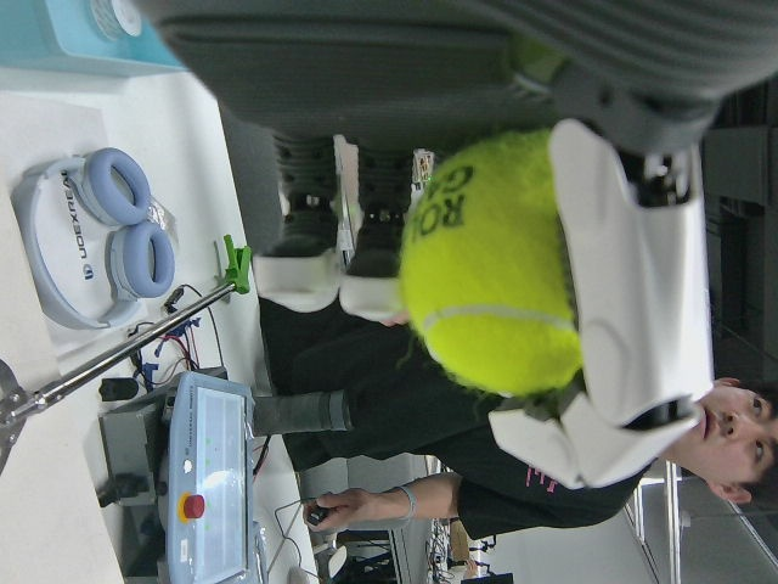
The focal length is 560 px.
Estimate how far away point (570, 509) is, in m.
1.116
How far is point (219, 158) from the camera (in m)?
1.117
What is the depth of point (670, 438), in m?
0.095
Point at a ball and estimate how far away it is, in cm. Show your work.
Pixel: (484, 273)
Edge pixels: (465, 149), (501, 393)
Size in the image = sqrt((501 - 465)**2 + (393 - 149)**2) = 247 px
Actual size ~ 5.0 cm
Depth = focal length * actual size / size in the image = 560 * 5.0 / 247 = 11.3 cm
